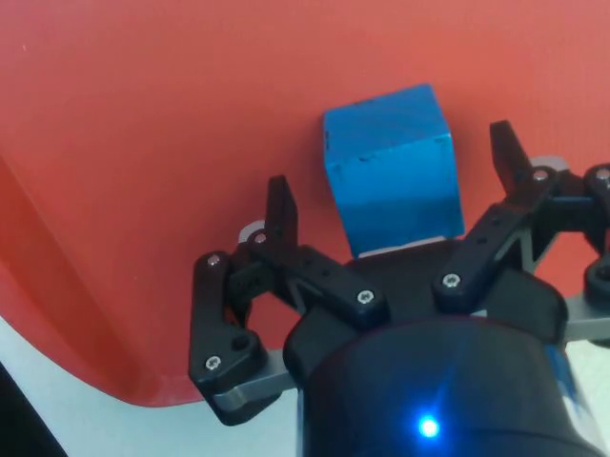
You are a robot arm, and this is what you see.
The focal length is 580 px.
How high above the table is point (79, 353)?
Measured up from the table, point (79, 353) is at 1.0 inches.
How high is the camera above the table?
The camera is 9.4 inches above the table.
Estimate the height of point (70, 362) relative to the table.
Measured up from the table, point (70, 362) is at 1.1 inches.
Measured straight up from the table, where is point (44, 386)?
Relative to the table, the height of point (44, 386) is 0.0 inches.
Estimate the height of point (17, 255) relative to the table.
Measured up from the table, point (17, 255) is at 0.8 inches.
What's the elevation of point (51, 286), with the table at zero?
Measured up from the table, point (51, 286) is at 0.7 inches.
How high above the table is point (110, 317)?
Measured up from the table, point (110, 317) is at 0.0 inches.
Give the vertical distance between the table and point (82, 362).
Point (82, 362) is 1.0 inches above the table.
